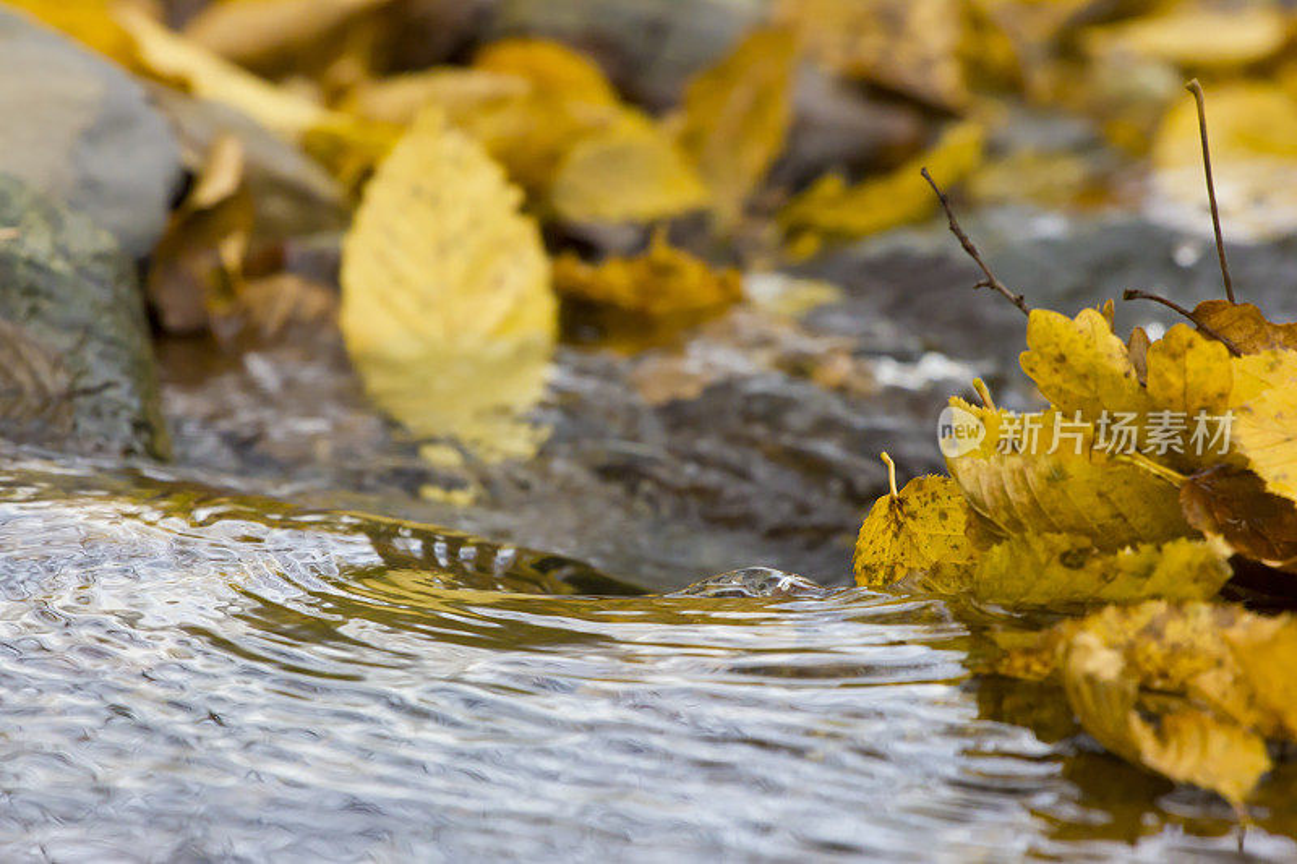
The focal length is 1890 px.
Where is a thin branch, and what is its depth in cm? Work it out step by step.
Location: (1211, 187)
Opposite edges: (1195, 78), (1231, 302)
Span in pixels = √((1231 − 1195)² + (302 − 78)²) = 227 px
Real span ≈ 4.0 cm
Depth = focal length × real span ÷ span in pixels = 1890 × 4.0 ÷ 227 = 33.3 cm
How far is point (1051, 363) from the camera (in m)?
0.335
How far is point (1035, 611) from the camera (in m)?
0.334
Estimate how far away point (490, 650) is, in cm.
33.4
